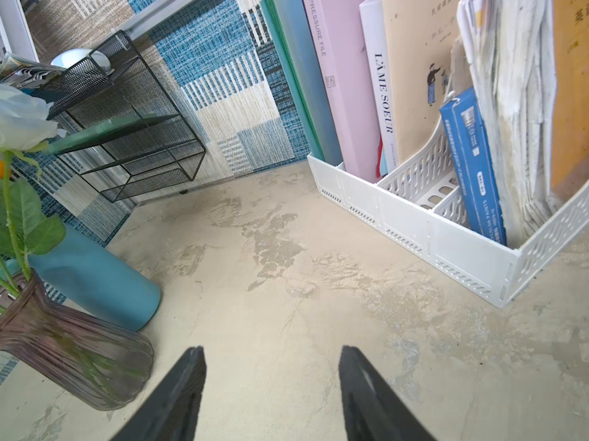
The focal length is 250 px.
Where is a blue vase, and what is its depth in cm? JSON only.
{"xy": [93, 277], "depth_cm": 40.3}
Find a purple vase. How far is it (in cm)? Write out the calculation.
Location: (53, 347)
Edge pixels: (1, 313), (150, 375)
Span in pixels = sqrt((150 - 1)**2 + (375 - 313)**2) = 161 px
Real span ~ 21.1 cm
Distance from the camera = focal length * real span / span in pixels = 250 * 21.1 / 161 = 32.8 cm
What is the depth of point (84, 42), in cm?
58.7
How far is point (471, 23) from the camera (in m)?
0.20
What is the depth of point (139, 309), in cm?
46.0
